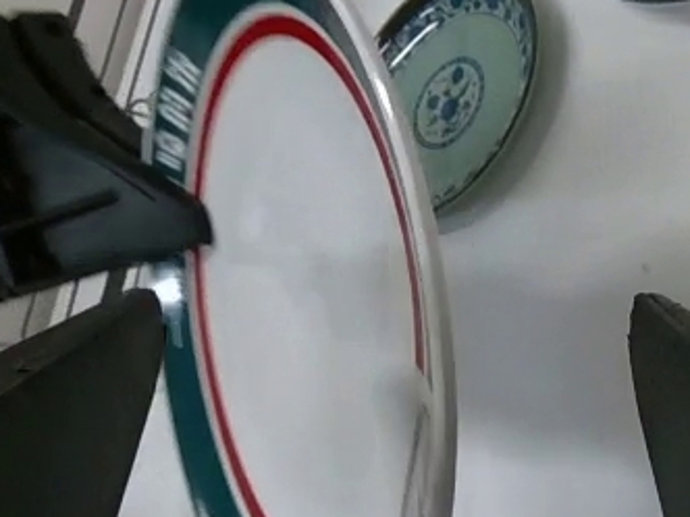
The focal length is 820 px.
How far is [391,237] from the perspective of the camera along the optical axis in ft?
0.536

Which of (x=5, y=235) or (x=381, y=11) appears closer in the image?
(x=5, y=235)

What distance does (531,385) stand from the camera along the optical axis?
345mm

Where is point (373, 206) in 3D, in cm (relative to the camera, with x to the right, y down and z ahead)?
(0.6, -1.1, 17.0)

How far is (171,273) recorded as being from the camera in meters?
0.273

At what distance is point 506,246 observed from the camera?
0.378 m

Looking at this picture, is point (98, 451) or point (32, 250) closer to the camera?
point (98, 451)

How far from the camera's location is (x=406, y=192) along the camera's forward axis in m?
0.134

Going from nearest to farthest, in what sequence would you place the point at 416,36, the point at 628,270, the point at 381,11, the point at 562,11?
1. the point at 628,270
2. the point at 562,11
3. the point at 416,36
4. the point at 381,11

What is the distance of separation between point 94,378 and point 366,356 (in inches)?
2.70

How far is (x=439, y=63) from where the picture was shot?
452 millimetres

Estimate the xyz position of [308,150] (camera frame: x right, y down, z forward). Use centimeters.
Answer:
(-0.8, -2.6, 19.6)

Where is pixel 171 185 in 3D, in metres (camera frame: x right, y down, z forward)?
(-0.054, -0.023, 0.263)

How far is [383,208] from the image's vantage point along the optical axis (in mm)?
165

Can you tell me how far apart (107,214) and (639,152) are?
0.211 m

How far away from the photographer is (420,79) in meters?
0.462

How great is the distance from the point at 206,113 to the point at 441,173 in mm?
206

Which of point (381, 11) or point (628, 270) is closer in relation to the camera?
point (628, 270)

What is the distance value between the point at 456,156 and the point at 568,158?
0.072m

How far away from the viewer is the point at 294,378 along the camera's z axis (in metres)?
0.217

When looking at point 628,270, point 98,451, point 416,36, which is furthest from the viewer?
point 416,36

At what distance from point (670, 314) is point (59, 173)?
215 millimetres

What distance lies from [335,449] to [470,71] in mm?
283
